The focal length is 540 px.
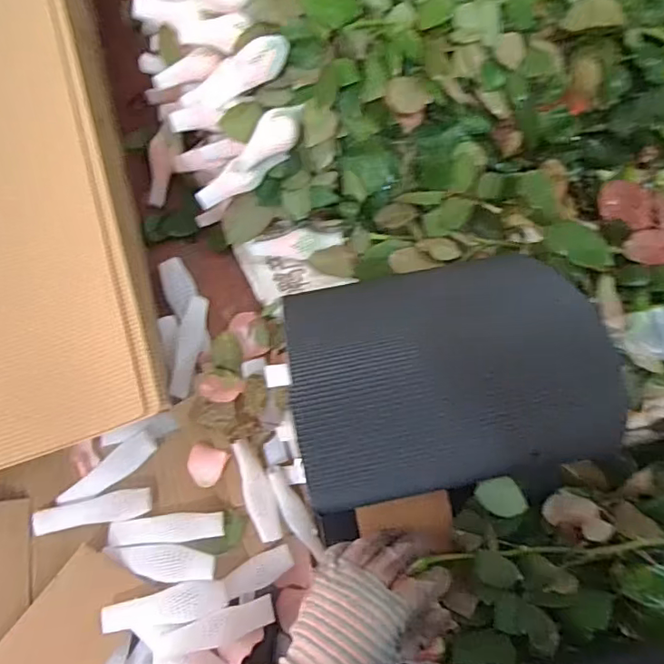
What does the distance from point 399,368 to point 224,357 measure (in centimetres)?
20.9

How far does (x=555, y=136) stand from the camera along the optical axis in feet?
1.708

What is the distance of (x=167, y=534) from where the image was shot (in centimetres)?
46.9

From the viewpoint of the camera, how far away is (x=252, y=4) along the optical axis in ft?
1.604

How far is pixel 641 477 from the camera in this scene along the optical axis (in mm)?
426

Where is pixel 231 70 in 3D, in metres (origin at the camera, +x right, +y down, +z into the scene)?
(-0.091, -0.239, 0.491)

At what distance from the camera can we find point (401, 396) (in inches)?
14.58

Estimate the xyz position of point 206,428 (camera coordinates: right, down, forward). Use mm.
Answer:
(-116, 89, 496)

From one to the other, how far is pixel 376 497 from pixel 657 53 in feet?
1.635

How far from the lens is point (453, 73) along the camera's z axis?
50.7 cm

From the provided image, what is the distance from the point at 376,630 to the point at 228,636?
167mm

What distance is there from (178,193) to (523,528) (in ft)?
1.570

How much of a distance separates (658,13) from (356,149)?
1.093ft

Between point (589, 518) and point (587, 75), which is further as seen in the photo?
point (587, 75)

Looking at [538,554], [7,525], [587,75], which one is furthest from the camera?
[587,75]

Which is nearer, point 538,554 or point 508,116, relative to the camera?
point 538,554

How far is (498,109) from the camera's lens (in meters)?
0.517

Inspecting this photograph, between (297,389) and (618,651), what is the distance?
0.971 feet

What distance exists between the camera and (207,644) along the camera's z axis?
0.455 meters

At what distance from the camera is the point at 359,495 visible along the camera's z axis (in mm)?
352

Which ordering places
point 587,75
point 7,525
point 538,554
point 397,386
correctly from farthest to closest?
point 587,75, point 7,525, point 538,554, point 397,386

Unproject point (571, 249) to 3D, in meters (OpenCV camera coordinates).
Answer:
(0.200, -0.069, 0.449)
